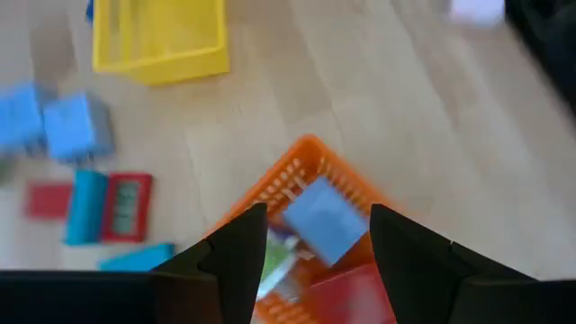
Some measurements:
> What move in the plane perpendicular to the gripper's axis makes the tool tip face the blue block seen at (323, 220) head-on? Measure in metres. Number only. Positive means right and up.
(+0.015, -0.062)
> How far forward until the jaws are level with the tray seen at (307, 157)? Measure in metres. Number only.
0.117
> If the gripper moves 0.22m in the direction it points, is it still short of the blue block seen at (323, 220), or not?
no
